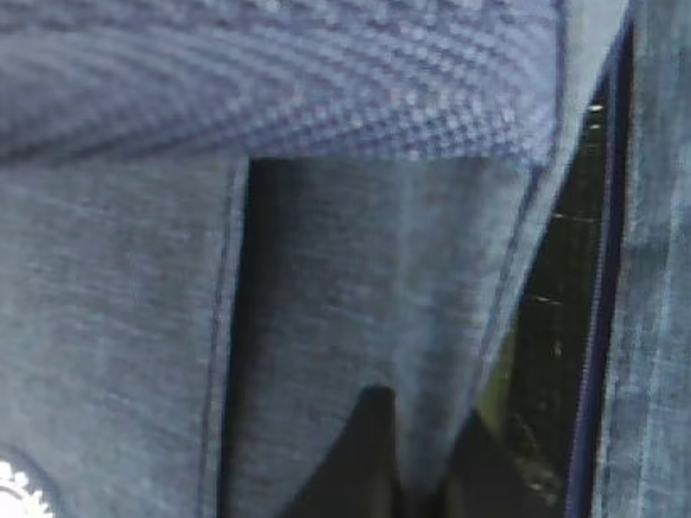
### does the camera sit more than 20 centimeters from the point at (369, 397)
No

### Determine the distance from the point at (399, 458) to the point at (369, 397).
1.8 centimeters

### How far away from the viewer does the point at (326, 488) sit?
8.9 centimeters

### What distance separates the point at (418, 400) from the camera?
10.5 centimeters

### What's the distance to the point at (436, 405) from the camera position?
10.4 centimeters

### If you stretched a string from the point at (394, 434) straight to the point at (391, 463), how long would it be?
0.7 centimeters

